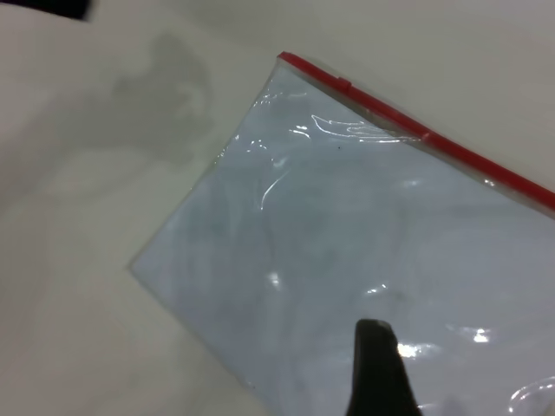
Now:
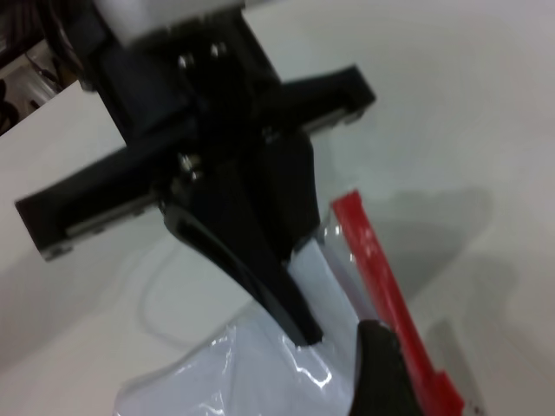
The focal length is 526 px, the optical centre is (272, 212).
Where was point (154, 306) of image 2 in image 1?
[105, 209]
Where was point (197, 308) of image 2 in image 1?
[139, 200]
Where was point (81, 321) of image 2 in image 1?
[47, 238]
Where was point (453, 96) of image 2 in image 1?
[269, 27]
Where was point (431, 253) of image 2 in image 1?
[280, 125]
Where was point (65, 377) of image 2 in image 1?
[53, 274]
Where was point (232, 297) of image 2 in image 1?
[163, 186]
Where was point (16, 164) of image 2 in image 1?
out of view
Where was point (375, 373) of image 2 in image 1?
on the gripper
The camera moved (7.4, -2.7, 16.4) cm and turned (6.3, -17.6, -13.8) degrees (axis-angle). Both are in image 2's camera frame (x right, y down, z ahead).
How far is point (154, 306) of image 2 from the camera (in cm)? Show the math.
Match in image 1: (105, 209)
Lens distortion: small
Corrected for the turn = (105, 209) rotated by (-6.3, 17.6, 13.8) degrees = (269, 247)
Parallax in x = 269 − 154 = 115 px
Pixels from centre = 269 − 272 = -3 px
Depth = (focal length × move right − pixels from centre × move ahead) ÷ parallax = (526 × 7.4 − (-3) × 16.4) ÷ 115 = (3892.4 − (-49.2)) ÷ 115 = 3941.6 ÷ 115 = 34.3 cm
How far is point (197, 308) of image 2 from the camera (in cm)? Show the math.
Match in image 1: (139, 200)
Lens distortion: small
Corrected for the turn = (139, 200) rotated by (-6.3, 17.6, 13.8) degrees = (301, 246)
Parallax in x = 301 − 197 = 104 px
Pixels from centre = 301 − 272 = 29 px
Depth = (focal length × move right − pixels from centre × move ahead) ÷ parallax = (526 × 7.4 − 29 × 16.4) ÷ 104 = (3892.4 − 475.6) ÷ 104 = 3416.8 ÷ 104 = 32.9 cm
